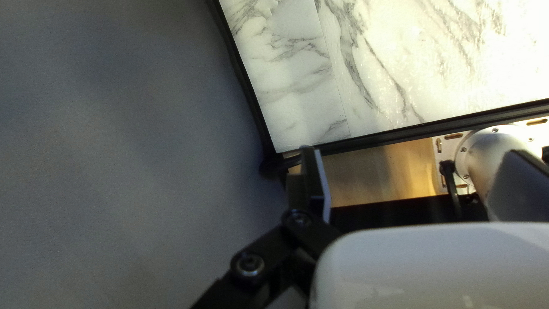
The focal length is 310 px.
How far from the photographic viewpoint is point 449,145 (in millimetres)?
550

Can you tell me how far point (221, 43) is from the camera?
56.6cm

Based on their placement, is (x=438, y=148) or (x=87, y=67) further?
(x=438, y=148)

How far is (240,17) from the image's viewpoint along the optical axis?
53.5 centimetres

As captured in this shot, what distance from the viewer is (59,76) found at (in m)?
0.29

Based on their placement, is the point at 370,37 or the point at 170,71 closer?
the point at 170,71

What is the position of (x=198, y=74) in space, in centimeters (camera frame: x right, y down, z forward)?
(-12.4, -14.0, 49.4)

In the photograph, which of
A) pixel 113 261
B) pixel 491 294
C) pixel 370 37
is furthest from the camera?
pixel 370 37

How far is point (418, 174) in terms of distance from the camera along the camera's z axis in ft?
1.96

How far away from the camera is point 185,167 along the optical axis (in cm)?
43.1

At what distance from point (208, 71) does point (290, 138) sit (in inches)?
7.99

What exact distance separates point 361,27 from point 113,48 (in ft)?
1.19

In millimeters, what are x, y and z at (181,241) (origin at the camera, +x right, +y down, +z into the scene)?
(-122, 104, 401)

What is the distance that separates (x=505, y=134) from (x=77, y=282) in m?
0.60

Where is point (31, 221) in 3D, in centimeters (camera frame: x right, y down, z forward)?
(-20.0, 4.8, 25.1)

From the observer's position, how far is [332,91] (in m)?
0.56

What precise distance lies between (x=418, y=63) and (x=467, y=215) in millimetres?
289

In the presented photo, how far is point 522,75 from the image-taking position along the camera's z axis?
0.47m

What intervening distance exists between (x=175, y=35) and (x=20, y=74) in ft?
0.78

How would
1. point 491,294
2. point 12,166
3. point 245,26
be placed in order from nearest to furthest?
point 491,294, point 12,166, point 245,26

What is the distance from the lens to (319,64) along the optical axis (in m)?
0.54

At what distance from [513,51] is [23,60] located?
603 mm

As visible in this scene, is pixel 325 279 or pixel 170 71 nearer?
pixel 325 279
